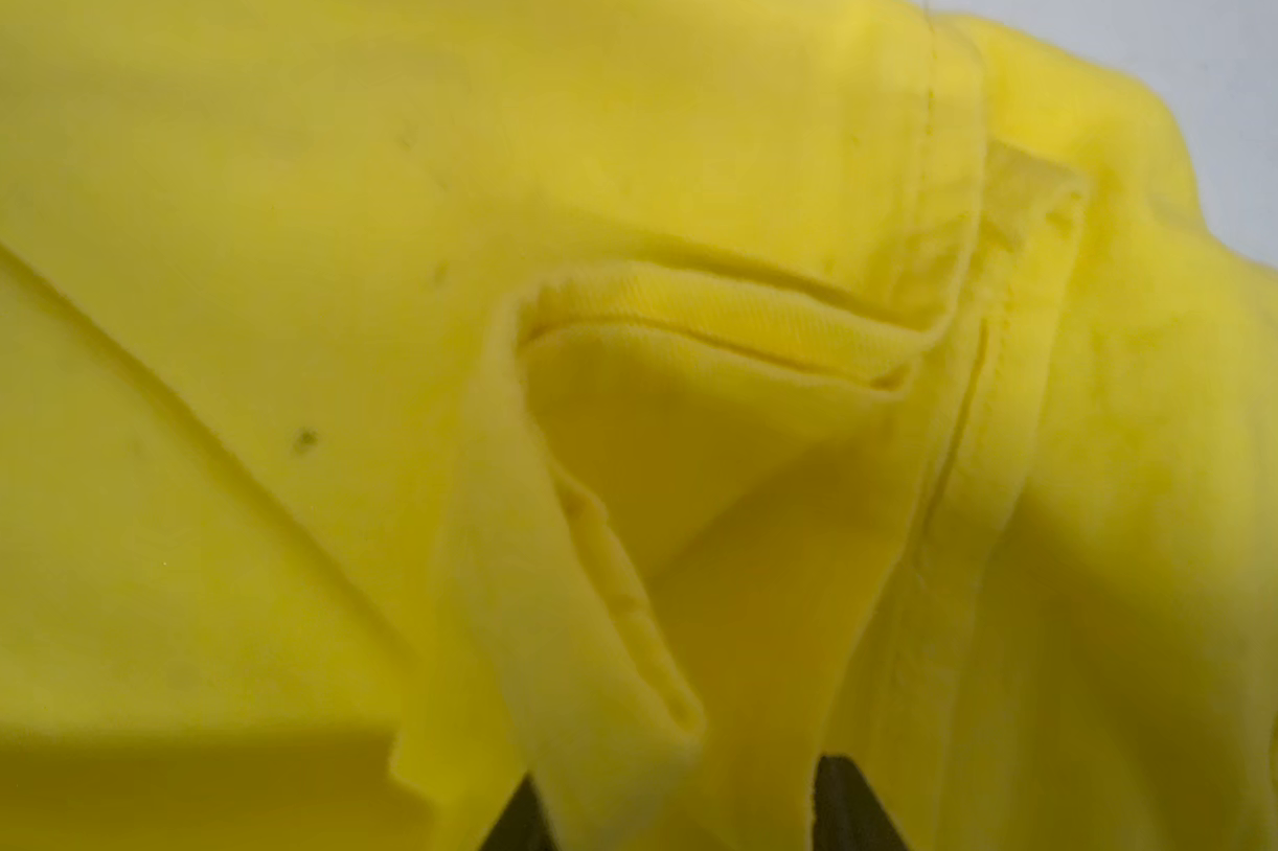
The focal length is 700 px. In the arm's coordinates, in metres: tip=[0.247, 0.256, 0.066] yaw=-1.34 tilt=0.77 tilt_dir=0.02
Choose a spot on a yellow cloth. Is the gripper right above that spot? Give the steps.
Yellow cloth: pixel (408, 337)
Spot straight below the gripper: (650, 771)
Offset right in the image ≈ -0.045 m
Offset up in the image ≈ 0.069 m
Image right, in the arm's axes = (cos(yaw), sin(yaw)) = (cos(-1.34), sin(-1.34)) = (0.229, -0.973)
Image up, in the arm's axes = (-sin(yaw), cos(yaw)) = (0.973, 0.229)
Move = offset right * image right + offset up * image up = -0.045 * (0.229, -0.973) + 0.069 * (0.973, 0.229) = (0.057, 0.060) m
Target = tip + move = (0.247, 0.256) + (0.057, 0.060) = (0.304, 0.316) m
Length of the move = sqrt(0.057^2 + 0.060^2) = 0.083 m
Lined up (within 0.02 m)? 0.083 >= 0.02, so no
